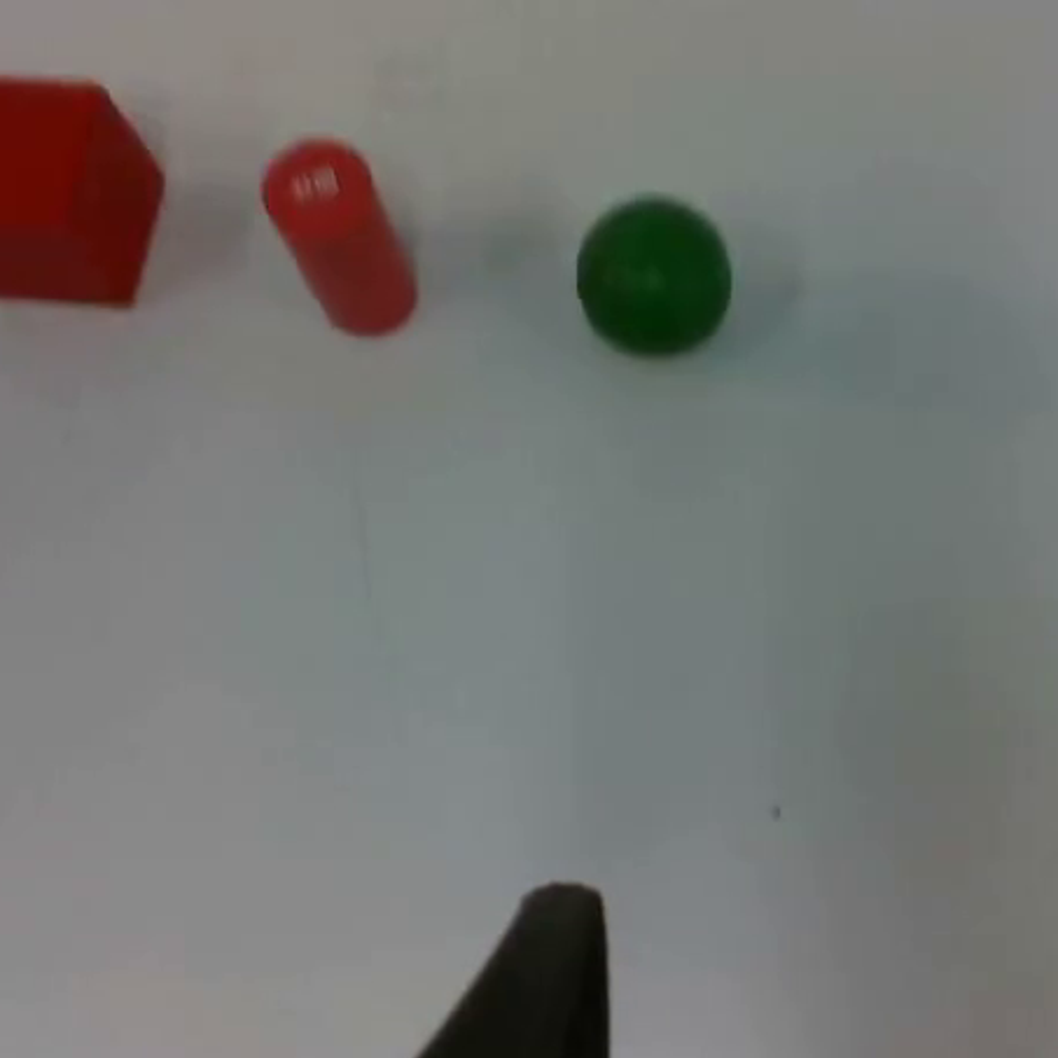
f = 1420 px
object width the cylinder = 2.7 centimeters
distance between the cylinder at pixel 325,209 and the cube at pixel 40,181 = 8.2 centimeters
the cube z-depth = 38.6 centimeters
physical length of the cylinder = 6.1 centimeters
